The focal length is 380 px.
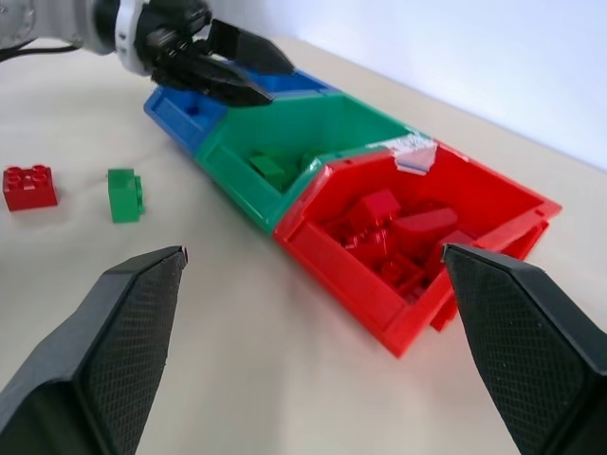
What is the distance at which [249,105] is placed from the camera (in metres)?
0.280

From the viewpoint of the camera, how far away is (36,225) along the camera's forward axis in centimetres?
27.3

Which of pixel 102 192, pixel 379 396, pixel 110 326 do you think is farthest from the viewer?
pixel 102 192

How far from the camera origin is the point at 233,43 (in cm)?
29.9

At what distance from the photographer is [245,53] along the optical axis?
302mm

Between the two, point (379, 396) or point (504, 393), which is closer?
point (504, 393)

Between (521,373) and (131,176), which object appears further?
(131,176)

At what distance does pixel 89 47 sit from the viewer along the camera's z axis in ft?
0.937

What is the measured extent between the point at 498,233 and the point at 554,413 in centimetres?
18.6

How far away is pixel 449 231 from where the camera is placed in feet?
0.927

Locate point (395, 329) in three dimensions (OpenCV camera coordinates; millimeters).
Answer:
(54, 58, 210)

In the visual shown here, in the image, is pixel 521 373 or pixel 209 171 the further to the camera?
pixel 209 171

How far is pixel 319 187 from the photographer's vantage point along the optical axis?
0.860ft

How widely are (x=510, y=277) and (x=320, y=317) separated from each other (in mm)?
182

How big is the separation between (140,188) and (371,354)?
8.41 inches

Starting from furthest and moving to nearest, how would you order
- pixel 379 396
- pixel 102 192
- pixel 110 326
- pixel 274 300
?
1. pixel 102 192
2. pixel 274 300
3. pixel 379 396
4. pixel 110 326

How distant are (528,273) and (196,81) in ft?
0.848

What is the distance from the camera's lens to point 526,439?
68mm

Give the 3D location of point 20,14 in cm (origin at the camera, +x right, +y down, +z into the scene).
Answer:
(-18.9, -14.4, 25.4)

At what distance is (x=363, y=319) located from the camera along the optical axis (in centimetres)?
22.5

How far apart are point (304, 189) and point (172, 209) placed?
0.120 metres

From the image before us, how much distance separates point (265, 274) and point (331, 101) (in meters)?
0.211

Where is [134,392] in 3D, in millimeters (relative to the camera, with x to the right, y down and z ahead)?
(-30, 31, 69)
